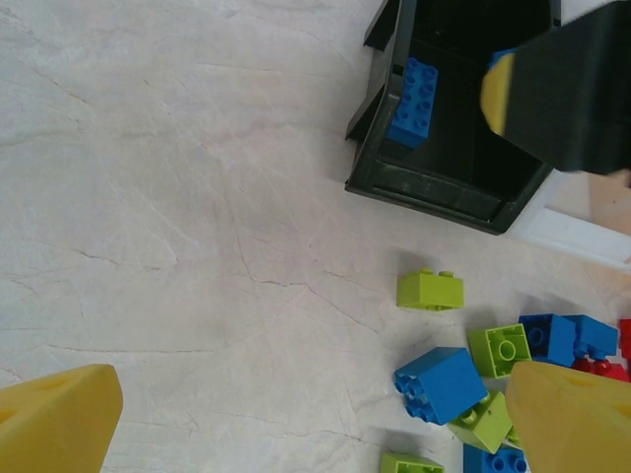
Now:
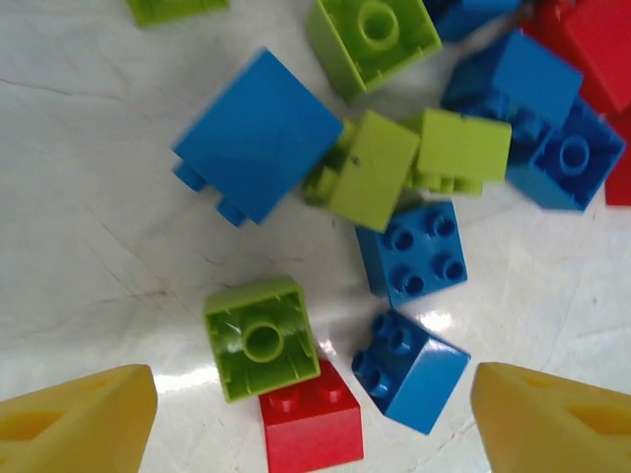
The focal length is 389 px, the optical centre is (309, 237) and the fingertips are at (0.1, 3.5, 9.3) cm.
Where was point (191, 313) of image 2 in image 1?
[368, 458]
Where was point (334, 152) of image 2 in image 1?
[476, 403]
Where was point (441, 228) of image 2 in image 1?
[518, 465]
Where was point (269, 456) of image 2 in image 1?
out of view
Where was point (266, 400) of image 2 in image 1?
out of view
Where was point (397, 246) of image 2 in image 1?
[495, 466]
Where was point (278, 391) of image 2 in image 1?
out of view
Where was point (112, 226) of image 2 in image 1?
[351, 392]
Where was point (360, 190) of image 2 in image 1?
[488, 428]
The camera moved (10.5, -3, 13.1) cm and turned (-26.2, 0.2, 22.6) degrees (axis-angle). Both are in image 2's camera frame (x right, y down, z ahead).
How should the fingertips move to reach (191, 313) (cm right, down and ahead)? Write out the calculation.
In image 1: (368, 458)
Lens distortion: small
Without the rotation = (368, 458) rotated by (26.2, -0.2, -22.6) degrees = (398, 231)
Parallax in x = 398 - 191 = 207 px
Pixels from centre = 398 - 309 = 89 px
Depth = (focal length · move right - pixels from centre · move ahead) / parallax = (389 · 10.5 - 89 · 13.1) / 207 = (4084.5 - 1165.9) / 207 = 2918.6 / 207 = 14.1 cm
Right of the camera = (x - centre x) · depth / focal length = (191 - 309) · 14.1 / 389 = -4.3 cm
Down from the camera = (y - centre y) · depth / focal length = (313 - 237) · 14.1 / 389 = 2.8 cm
Offset = (right, down, depth) - fingertips = (-4.3, 2.8, 14.1) - (0.1, 3.5, 9.3) = (-4.4, -0.7, 4.8) cm
Is that point where the fingertips would close? no
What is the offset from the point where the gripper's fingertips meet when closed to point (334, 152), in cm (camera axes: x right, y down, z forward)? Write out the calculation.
In image 1: (476, 403)
Lens distortion: small
Without the rotation = (476, 403) rotated by (26.2, -0.2, -22.6) degrees = (482, 149)
Parallax in x = 482 - 334 = 148 px
Pixels from centre = 482 - 309 = 173 px
Depth = (focal length · move right - pixels from centre · move ahead) / parallax = (389 · 10.5 - 173 · 13.1) / 148 = (4084.5 - 2266.3) / 148 = 1818.2 / 148 = 12.3 cm
Right of the camera = (x - centre x) · depth / focal length = (334 - 309) · 12.3 / 389 = 0.8 cm
Down from the camera = (y - centre y) · depth / focal length = (152 - 237) · 12.3 / 389 = -2.7 cm
Offset = (right, down, depth) - fingertips = (0.8, -2.7, 12.3) - (0.1, 3.5, 9.3) = (0.7, -6.2, 3.0) cm
Is that point where the fingertips would close? no
